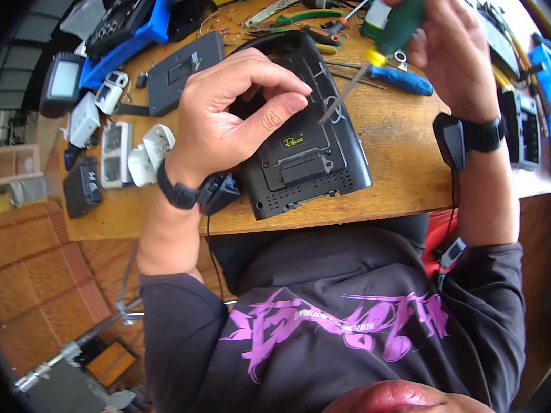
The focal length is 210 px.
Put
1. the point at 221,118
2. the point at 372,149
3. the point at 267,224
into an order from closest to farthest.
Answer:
1. the point at 221,118
2. the point at 372,149
3. the point at 267,224

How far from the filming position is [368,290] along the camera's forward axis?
26.8 centimetres

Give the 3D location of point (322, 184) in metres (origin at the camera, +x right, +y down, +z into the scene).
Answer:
(0.048, -0.023, 0.214)

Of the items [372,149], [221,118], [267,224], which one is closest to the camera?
[221,118]

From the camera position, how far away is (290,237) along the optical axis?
1.525 ft

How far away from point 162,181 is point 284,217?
7.09 inches

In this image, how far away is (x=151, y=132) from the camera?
1.056 ft

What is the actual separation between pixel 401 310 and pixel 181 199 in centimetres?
31.2

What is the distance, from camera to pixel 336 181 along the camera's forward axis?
210 mm

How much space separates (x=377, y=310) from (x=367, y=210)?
0.146 metres

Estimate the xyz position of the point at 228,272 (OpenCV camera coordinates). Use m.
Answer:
(-0.122, 0.168, 0.516)

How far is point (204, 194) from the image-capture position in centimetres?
25.0

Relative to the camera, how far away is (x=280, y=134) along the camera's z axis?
20.5 cm

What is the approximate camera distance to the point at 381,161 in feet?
0.879

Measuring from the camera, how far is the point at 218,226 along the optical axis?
342mm

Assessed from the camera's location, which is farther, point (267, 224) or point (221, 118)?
point (267, 224)

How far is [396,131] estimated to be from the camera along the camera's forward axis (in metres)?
0.253

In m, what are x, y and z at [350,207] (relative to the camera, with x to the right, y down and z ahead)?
(0.108, 0.002, 0.291)

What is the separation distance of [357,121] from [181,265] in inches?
13.42

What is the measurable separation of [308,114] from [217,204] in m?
0.155

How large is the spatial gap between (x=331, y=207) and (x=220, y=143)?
186mm

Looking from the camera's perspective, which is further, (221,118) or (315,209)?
(315,209)

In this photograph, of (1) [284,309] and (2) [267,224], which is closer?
(1) [284,309]
